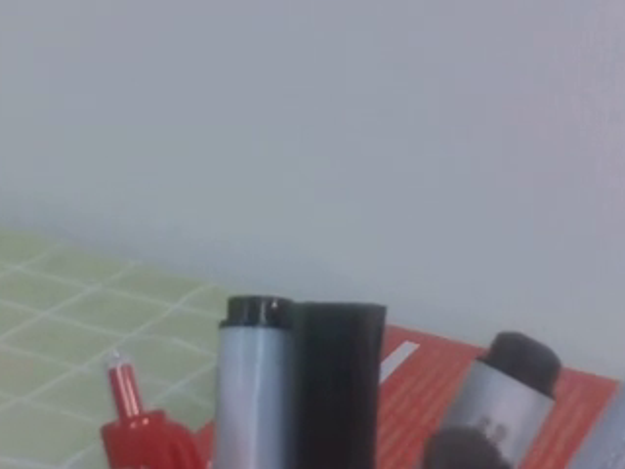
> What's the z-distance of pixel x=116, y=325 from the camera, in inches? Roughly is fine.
22 inches
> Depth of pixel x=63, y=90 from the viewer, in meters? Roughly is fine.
0.66 meters
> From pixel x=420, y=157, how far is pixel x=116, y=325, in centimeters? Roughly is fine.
17 centimeters
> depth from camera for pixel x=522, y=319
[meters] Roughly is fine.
0.57 meters
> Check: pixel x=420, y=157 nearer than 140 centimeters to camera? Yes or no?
Yes
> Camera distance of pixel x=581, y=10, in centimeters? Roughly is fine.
53 centimeters
